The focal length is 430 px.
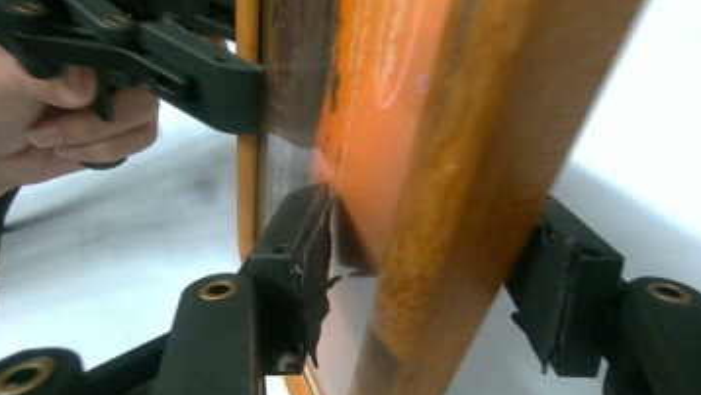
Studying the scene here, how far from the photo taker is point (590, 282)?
68 mm

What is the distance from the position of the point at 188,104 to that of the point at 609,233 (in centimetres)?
16.9

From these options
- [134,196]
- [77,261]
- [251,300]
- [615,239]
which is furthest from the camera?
[134,196]

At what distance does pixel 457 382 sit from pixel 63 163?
0.721ft

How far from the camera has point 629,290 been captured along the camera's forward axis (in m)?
0.07

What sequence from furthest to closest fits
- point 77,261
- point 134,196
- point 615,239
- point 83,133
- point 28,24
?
point 134,196, point 77,261, point 83,133, point 615,239, point 28,24

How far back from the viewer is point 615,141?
7.91 inches

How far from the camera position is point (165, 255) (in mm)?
252

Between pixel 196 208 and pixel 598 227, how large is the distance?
0.22 metres

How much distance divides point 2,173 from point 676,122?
0.34 m

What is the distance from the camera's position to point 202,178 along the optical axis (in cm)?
29.1

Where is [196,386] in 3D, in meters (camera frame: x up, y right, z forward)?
(-0.023, -0.018, 0.051)

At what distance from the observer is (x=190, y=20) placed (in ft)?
0.60

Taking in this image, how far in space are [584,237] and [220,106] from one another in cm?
10.9

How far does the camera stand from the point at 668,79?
218 mm

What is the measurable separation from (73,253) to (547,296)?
0.977 feet

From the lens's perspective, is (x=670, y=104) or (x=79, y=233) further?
(x=79, y=233)

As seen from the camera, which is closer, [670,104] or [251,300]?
[251,300]

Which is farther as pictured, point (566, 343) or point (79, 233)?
point (79, 233)

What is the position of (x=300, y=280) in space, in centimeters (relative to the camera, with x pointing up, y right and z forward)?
(-1.4, -0.8, 7.3)

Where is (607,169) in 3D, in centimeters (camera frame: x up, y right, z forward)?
(1.3, 12.1, 19.2)

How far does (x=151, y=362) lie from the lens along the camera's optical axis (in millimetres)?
67

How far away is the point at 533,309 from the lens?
7.8 centimetres
